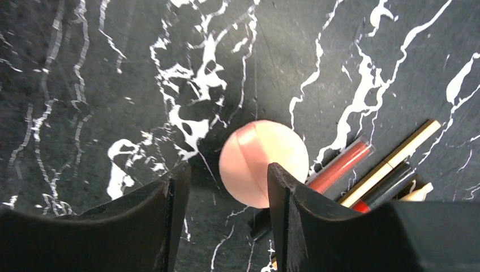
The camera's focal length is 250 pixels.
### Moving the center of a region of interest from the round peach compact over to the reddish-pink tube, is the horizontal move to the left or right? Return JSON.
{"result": "right"}

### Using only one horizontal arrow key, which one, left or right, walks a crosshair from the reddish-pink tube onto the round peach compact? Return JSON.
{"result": "left"}

